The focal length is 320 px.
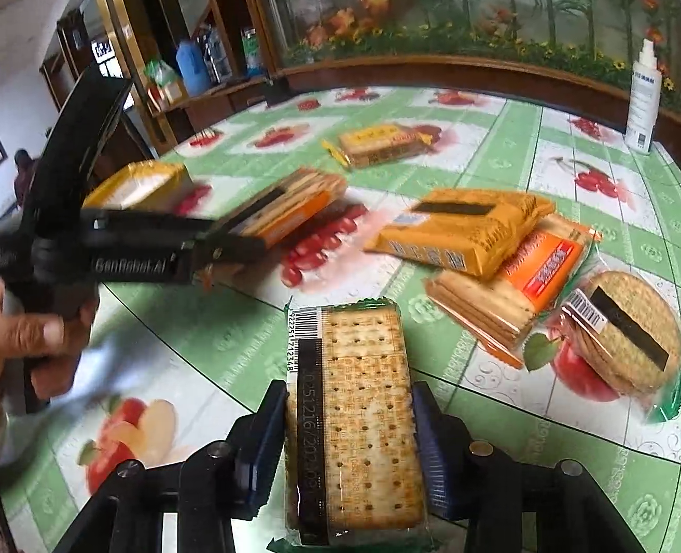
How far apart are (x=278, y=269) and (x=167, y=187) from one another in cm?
21.2

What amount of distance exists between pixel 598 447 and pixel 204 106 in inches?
74.07

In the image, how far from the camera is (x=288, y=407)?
0.349 feet

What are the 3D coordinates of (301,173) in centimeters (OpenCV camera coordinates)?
(-2.9, -7.8, 23.2)

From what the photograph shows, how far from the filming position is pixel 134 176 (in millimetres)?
413

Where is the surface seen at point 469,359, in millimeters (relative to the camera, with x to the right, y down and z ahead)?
(63, 39, 142)

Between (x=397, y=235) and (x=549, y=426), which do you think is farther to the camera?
(x=397, y=235)

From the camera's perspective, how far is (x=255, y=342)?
174 millimetres

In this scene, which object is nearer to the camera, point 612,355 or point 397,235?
point 612,355

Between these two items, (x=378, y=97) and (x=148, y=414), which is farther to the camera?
(x=378, y=97)

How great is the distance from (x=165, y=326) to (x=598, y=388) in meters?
0.267

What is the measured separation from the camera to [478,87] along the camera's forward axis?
0.930 m

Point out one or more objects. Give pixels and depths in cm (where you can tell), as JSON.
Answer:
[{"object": "spray bottle", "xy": [643, 98]}, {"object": "tabletop", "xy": [495, 156], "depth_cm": 28.0}, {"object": "wrapped biscuit pack", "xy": [464, 231], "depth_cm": 14.6}, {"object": "cracker pack", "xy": [510, 290], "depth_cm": 14.1}]

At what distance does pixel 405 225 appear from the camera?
7.11 inches

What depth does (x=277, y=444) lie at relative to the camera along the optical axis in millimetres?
88

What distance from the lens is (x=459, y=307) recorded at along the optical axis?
0.150 metres

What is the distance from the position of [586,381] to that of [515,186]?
18.0 centimetres

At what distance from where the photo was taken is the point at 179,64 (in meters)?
1.333
